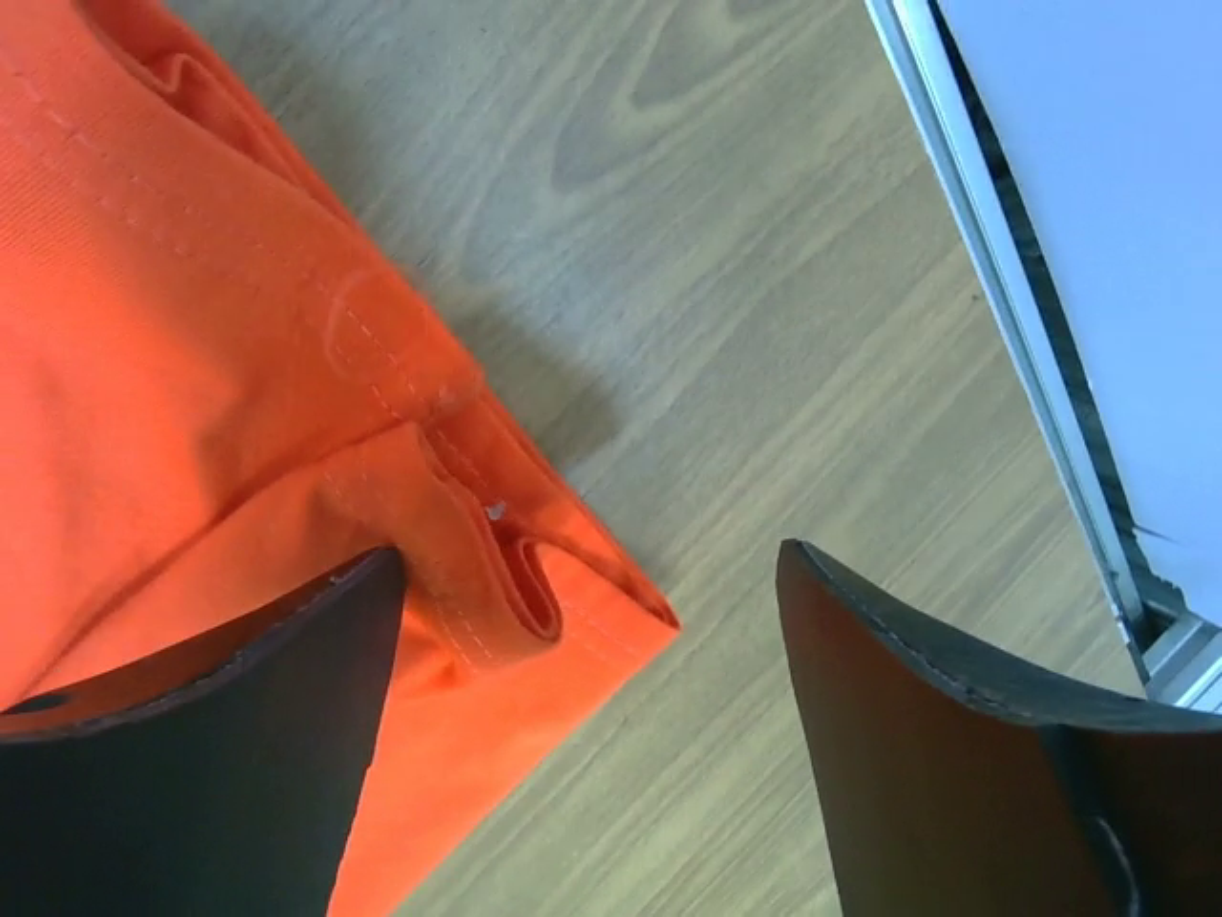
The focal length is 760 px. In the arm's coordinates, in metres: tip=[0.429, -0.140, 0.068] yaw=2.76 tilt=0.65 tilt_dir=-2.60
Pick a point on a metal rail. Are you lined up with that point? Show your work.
Metal rail: at (1032, 325)
Going straight down, the gripper lands at: (542, 510)
Gap right in the image ≈ 0.169 m
Gap up in the image ≈ 0.025 m
Image right, in the arm's axes = (cos(yaw), sin(yaw)) = (cos(2.76), sin(2.76)) = (-0.928, 0.372)
Image up, in the arm's axes = (-sin(yaw), cos(yaw)) = (-0.372, -0.928)
Move = gap right · image right + gap up · image up = 0.169 · (-0.928, 0.372) + 0.025 · (-0.372, -0.928) = (-0.166, 0.040) m
New position = tip + move = (0.429, -0.140) + (-0.166, 0.040) = (0.263, -0.100) m
Distance to move = √((-0.166)² + 0.040²) = 0.171 m
Lined up (within 0.02 m)? 0.171 ≥ 0.02, so no
